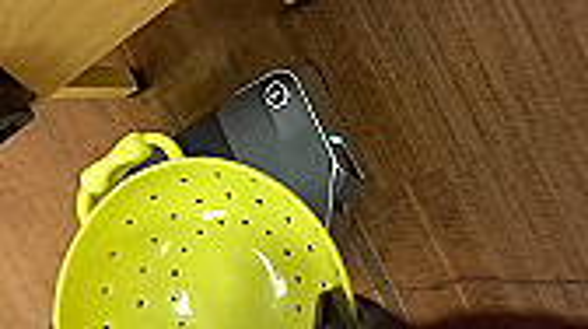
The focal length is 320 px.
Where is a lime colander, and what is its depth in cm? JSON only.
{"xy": [204, 253], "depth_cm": 16.4}
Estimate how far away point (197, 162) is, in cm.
14.8
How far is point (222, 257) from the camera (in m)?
0.164
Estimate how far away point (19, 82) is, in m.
0.392
